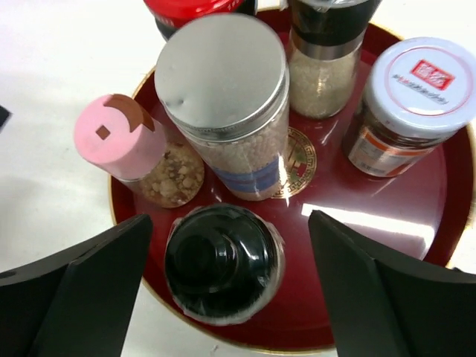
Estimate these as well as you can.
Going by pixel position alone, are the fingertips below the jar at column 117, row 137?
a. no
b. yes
b. yes

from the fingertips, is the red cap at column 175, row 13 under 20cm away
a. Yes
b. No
a. Yes

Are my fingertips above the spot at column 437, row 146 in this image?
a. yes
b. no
b. no

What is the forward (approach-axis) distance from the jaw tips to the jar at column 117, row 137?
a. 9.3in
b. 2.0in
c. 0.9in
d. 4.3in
b. 2.0in

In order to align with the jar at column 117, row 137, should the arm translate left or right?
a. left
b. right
a. left

